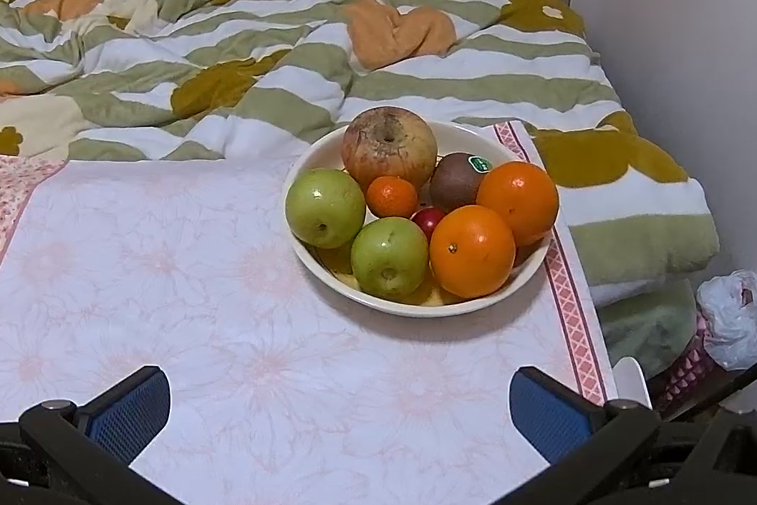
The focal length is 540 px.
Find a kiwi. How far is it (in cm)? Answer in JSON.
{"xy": [459, 179], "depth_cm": 39.6}
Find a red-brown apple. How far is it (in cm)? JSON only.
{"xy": [389, 145], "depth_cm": 39.3}
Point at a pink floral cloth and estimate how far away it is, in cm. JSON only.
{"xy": [221, 321], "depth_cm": 37.0}
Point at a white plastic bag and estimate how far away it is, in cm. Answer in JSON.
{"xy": [737, 317], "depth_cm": 64.7}
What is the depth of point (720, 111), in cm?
73.3
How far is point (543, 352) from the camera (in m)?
0.346
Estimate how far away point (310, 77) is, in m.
0.818
